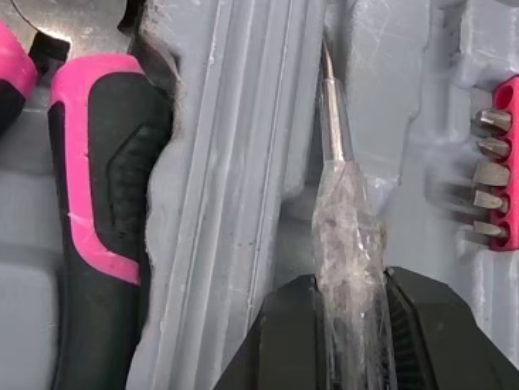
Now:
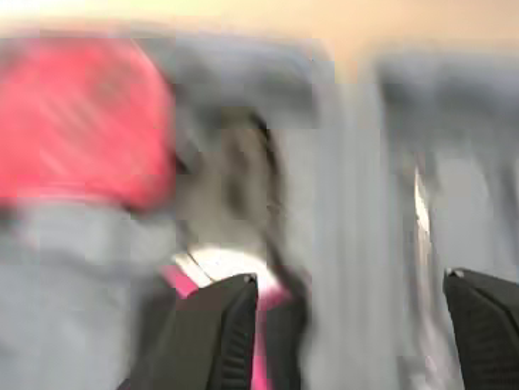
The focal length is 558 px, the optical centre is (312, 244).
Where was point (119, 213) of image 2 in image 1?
out of view
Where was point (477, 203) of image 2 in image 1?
[412, 25]
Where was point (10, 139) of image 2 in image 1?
out of view
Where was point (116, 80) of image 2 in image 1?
out of view
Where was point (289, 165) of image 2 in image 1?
out of view
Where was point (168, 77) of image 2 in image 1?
out of view
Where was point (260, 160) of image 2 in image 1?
out of view
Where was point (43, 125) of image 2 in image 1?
out of view
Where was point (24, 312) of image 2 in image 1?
out of view
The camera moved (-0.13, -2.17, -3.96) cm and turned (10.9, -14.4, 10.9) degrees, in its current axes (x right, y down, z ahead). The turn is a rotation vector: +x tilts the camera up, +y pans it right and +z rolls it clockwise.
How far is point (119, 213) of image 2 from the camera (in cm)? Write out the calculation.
Match in image 1: out of view, so can't triangulate
Depth ≈ 16.8 cm
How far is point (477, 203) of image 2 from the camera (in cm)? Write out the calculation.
Match in image 1: (412, 25)
Lens distortion: small
Without the rotation = (412, 25) rotated by (-10.9, 14.4, -10.9) degrees = (520, 101)
Parallax in y = 101 - 203 = -102 px
Pixels from centre = 101 - 244 = -143 px
Depth = (focal length * move down - pixels from centre * move ahead) / parallax = (558 * (-2.17) - (-143) * (-3.96)) / (-102) = (-1210.86 - 566.28) / (-102) = -1777.14 / (-102) = 17.4 cm
